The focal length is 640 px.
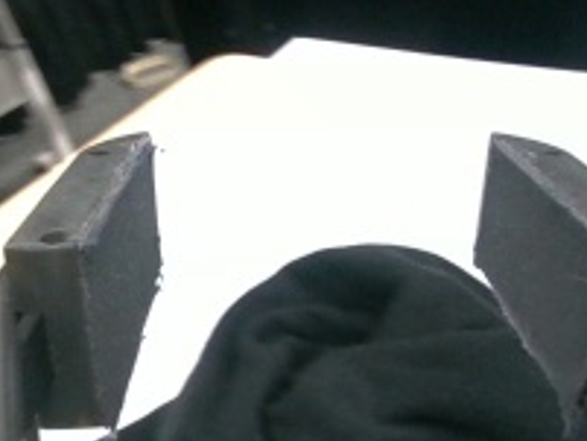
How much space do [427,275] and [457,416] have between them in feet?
0.147

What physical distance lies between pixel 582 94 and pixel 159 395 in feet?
1.071

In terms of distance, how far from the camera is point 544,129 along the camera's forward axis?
39.2 centimetres

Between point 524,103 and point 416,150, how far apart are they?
8.6 centimetres

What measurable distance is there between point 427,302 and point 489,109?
0.870 feet

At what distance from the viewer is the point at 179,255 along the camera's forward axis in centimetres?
35.7

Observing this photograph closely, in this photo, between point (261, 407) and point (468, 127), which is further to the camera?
point (468, 127)

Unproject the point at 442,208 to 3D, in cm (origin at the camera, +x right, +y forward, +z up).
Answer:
(8.2, 35.0, 0.6)

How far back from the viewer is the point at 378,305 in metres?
0.210

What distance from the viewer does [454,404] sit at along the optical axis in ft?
0.561

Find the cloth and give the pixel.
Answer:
(354, 413)

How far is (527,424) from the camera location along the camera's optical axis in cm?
16.7

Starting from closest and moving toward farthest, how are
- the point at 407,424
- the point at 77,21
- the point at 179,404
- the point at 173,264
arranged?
the point at 407,424
the point at 179,404
the point at 173,264
the point at 77,21

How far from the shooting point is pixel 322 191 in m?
0.381

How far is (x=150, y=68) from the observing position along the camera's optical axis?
2.147 m

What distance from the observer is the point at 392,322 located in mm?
197

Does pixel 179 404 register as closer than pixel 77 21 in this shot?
Yes

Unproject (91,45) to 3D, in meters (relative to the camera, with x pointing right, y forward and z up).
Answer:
(-0.668, 2.095, 0.580)
